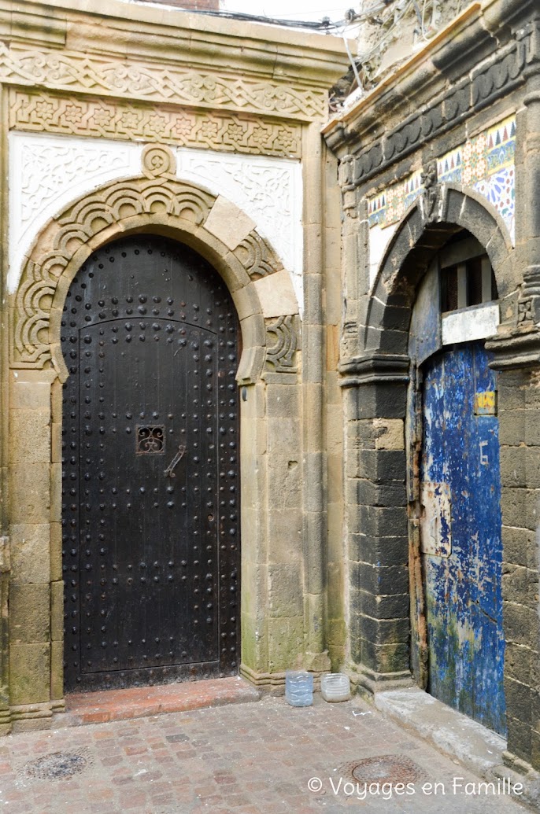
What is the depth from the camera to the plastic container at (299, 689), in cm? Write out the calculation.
Edges: (299, 670), (299, 707)
Physical span across the line of sight ≈ 24.5 cm
Span in pixels = 707 − 670 = 37 px
Focal length ≈ 830 px
Distance = focal length × physical span ÷ span in pixels = 830 × 24.5 ÷ 37 = 549.6 cm
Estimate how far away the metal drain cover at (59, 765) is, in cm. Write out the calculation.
Edges: (25, 772), (87, 760)
Physical span across the line of sight ≈ 34.8 cm
Span in pixels = √((87 − 25)² + (772 − 760)²) = 63 px
Distance = focal length × physical span ÷ span in pixels = 830 × 34.8 ÷ 63 = 458.5 cm
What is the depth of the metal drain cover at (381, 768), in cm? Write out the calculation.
Edges: (350, 771), (420, 771)
Physical span across the line of sight ≈ 37.5 cm
Span in pixels = 420 − 350 = 70 px
Distance = focal length × physical span ÷ span in pixels = 830 × 37.5 ÷ 70 = 444.6 cm
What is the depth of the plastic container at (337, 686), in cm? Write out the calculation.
Edges: (320, 688), (350, 688)
Physical span across the line of sight ≈ 20.5 cm
Span in pixels = 350 − 320 = 30 px
Distance = focal length × physical span ÷ span in pixels = 830 × 20.5 ÷ 30 = 567.2 cm
